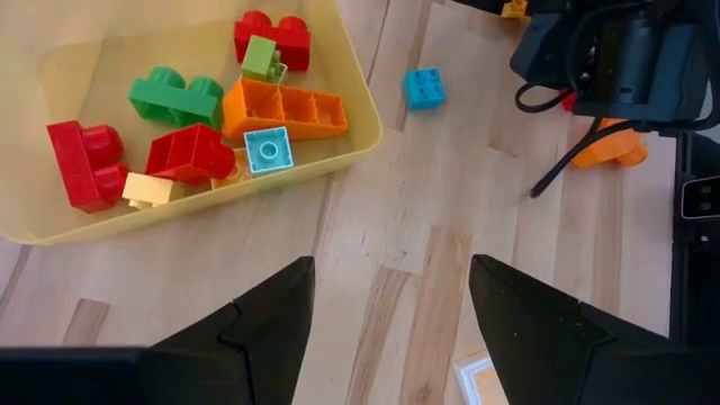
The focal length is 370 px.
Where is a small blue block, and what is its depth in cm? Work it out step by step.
Location: (423, 90)
Endpoints: (420, 69), (427, 108)
Span in the image = √((427 - 420)² + (108 - 69)²) = 40 px
Actual span ≈ 3.7 cm
Depth = focal length · actual span / span in the image = 370 · 3.7 / 40 = 34.2 cm
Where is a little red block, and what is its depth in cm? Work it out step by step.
Location: (88, 147)
Endpoints: (81, 127), (106, 209)
Span in the image = √((106 - 81)² + (209 - 127)²) = 86 px
Actual span ≈ 6.5 cm
Depth = focal length · actual span / span in the image = 370 · 6.5 / 86 = 28.0 cm
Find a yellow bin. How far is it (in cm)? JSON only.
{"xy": [81, 45], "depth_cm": 30.9}
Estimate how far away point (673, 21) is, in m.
0.220
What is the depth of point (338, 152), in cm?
33.6
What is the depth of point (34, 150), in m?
0.288
